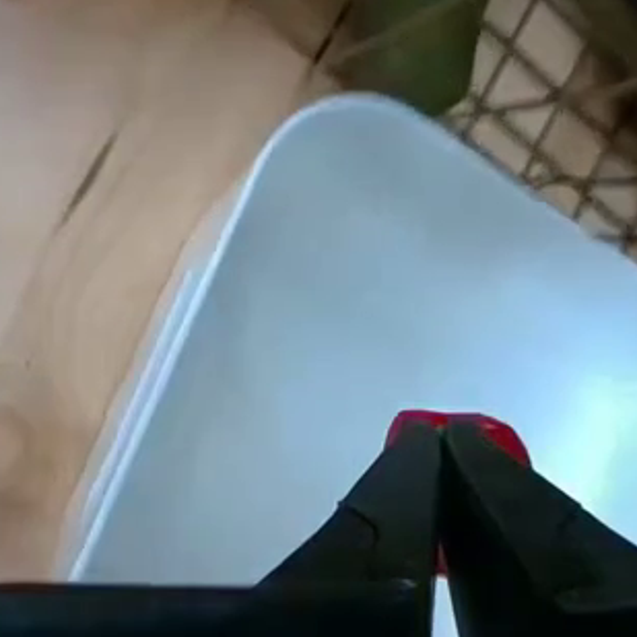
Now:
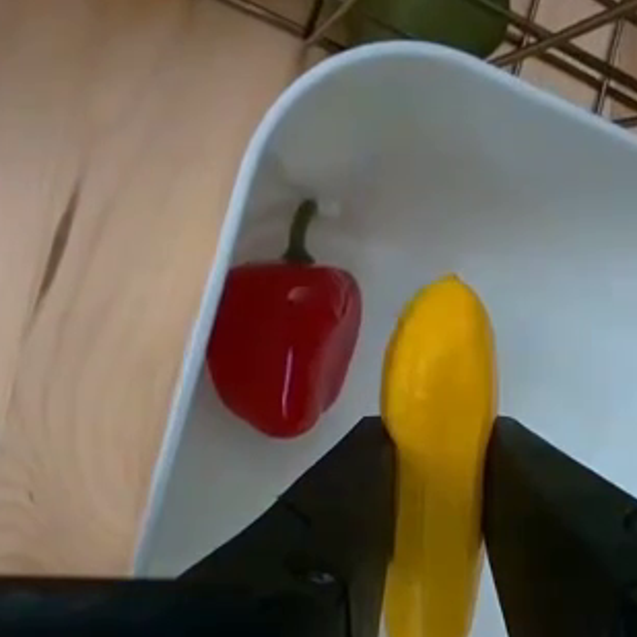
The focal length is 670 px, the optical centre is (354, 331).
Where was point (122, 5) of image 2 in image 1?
[179, 0]
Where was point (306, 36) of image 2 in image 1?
[314, 60]
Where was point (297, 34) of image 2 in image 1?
[309, 56]
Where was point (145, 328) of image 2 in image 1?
[144, 255]
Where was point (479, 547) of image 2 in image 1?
on the gripper
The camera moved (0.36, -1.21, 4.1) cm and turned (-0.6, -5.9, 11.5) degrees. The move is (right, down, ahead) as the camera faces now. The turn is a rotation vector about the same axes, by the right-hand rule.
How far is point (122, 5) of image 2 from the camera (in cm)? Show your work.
Same point in image 1: (179, 0)
Lens distortion: small
With the camera's turn undone = (179, 0) rotated by (0.6, 5.9, -11.5) degrees = (189, 34)
Parallax in x = 189 − 122 = 67 px
Pixels from centre = 189 − 354 = -165 px
Depth = (focal length × move right − pixels from centre × move ahead) / parallax = (670 × 0.36 − (-165) × 4.1) / 67 = (241.2 − (-676.5)) / 67 = 917.7 / 67 = 13.7 cm
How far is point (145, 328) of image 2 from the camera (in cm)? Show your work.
Same point in image 1: (144, 255)
Lens distortion: small
With the camera's turn undone = (144, 255) rotated by (0.6, 5.9, -11.5) degrees = (206, 286)
Parallax in x = 206 − 145 = 61 px
Pixels from centre = 206 − 354 = -148 px
Depth = (focal length × move right − pixels from centre × move ahead) / parallax = (670 × 0.36 − (-148) × 4.1) / 61 = (241.2 − (-606.8)) / 61 = 848 / 61 = 13.9 cm
